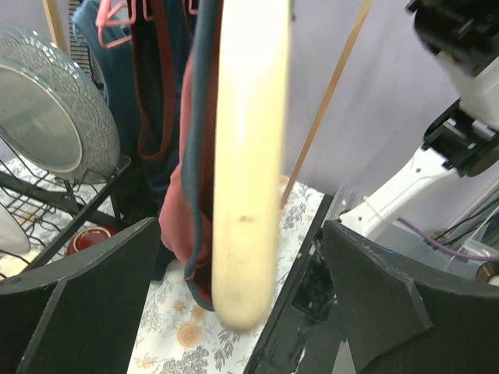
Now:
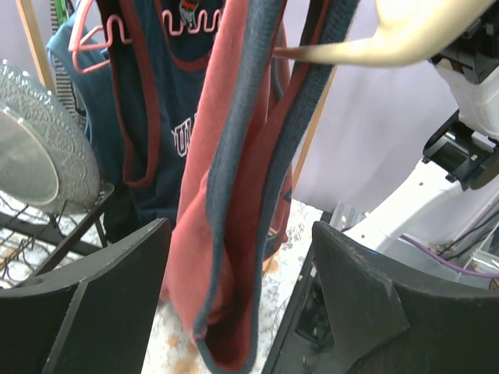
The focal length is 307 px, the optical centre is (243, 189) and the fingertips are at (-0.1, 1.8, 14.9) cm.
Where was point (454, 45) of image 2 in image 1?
[450, 40]
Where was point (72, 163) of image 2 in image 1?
[96, 134]
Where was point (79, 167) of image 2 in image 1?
[102, 138]
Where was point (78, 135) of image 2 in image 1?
[103, 109]
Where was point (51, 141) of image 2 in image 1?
[78, 113]
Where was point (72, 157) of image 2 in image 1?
[97, 128]
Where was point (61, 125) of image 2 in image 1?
[88, 98]
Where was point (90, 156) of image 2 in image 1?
[112, 128]
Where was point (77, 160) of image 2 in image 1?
[101, 131]
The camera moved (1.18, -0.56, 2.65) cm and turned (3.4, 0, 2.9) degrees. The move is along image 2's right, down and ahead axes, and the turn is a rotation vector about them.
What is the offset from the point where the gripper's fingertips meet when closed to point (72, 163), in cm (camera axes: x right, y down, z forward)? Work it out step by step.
In image 1: (96, 134)
Lens distortion: small
With the camera's turn undone = (96, 134) rotated by (-3.4, 0, -2.9) degrees = (95, 160)
Disparity in x = 95 - 72 = 23 px
Pixels from centre = 95 - 243 = -148 px
Depth = (focal length * move right - pixels from centre * move ahead) / disparity = (307 * 1.18 - (-148) * 2.65) / 23 = (362.26 - (-392.2)) / 23 = 754.46 / 23 = 32.8 cm
Right of the camera: about -18.5 cm
Down from the camera: about -2.9 cm
From the fingertips = (right, down, depth) - fingertips = (-18.5, -2.9, 32.8) - (-0.1, 1.8, 14.9) = (-18.4, -4.7, 17.9) cm
Between the fingers? no
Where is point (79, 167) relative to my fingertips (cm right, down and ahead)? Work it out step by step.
In image 1: (102, 138)
Lens distortion: small
With the camera's turn undone = (102, 138) rotated by (-3.4, 0, -2.9) degrees = (101, 164)
Disparity in x = 101 - 79 = 22 px
Pixels from centre = 101 - 243 = -142 px
Depth = (focal length * move right - pixels from centre * move ahead) / disparity = (307 * 1.18 - (-142) * 2.65) / 22 = (362.26 - (-376.3)) / 22 = 738.56 / 22 = 33.6 cm
Right of the camera: about -18.2 cm
Down from the camera: about -2.5 cm
From the fingertips = (right, down, depth) - fingertips = (-18.2, -2.5, 33.6) - (-0.1, 1.8, 14.9) = (-18.1, -4.3, 18.7) cm
Between the fingers? no
